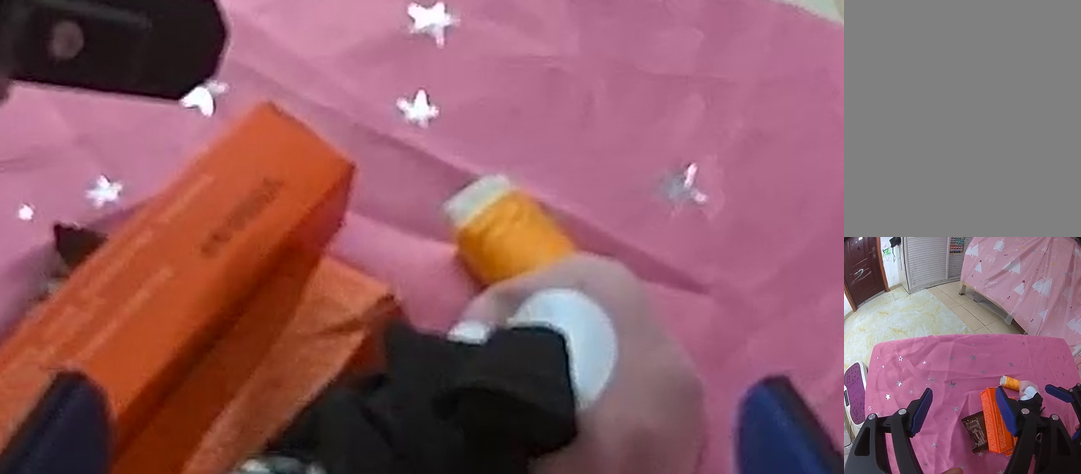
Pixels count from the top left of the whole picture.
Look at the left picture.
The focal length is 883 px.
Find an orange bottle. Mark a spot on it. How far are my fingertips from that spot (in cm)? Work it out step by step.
Where the fingertips would meet: pixel (431, 405), depth ≈ 12.9 cm
Orange bottle: pixel (516, 236), depth ≈ 17.0 cm
Forward = object depth − fingertip depth = 17.0 − 12.9 = 4.1 cm
Right of the fingertips ≈ 1.7 cm
Down from the fingertips ≈ -2.2 cm
Distance = √(forward² + right² + down²) = √(4.1² + 1.7² + (-2.2)²) = 5.0 cm
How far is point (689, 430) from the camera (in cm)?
12.9
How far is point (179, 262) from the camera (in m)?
0.146
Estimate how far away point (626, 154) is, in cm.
20.0
